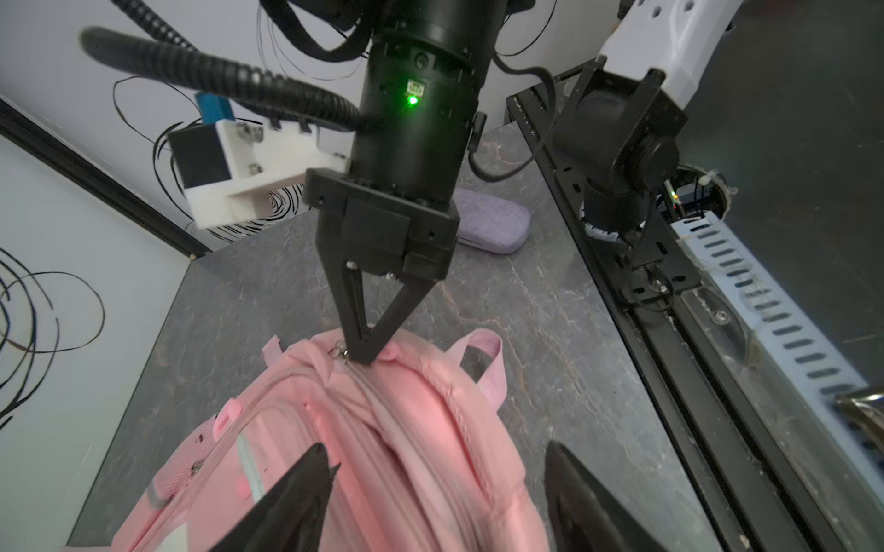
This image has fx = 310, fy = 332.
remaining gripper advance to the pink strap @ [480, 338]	7 inches
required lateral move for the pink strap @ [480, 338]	right
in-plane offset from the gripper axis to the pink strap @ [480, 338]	2 inches to the right, then 4 inches down
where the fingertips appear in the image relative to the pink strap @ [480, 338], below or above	below
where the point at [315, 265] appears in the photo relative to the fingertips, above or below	above
